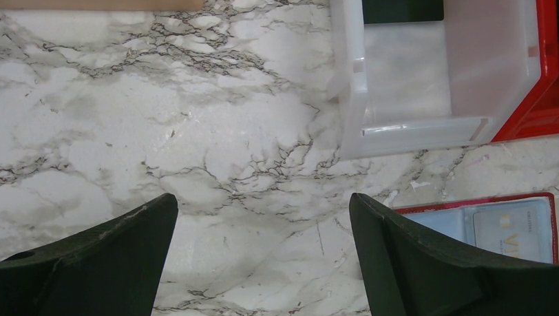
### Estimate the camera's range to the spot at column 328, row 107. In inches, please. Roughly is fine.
10

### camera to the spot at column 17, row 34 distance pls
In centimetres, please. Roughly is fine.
25

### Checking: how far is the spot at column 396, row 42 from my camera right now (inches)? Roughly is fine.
10

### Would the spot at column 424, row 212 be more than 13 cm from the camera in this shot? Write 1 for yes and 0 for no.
1

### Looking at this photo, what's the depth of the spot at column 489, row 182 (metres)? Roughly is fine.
0.27

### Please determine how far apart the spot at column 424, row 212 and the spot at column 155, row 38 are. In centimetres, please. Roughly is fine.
28

